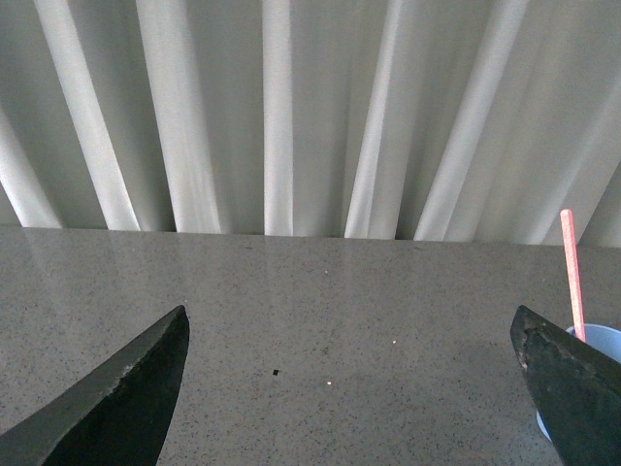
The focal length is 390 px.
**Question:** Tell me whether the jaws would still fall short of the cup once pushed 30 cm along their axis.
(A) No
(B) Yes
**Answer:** (A)

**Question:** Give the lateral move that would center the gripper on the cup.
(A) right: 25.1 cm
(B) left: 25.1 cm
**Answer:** (A)

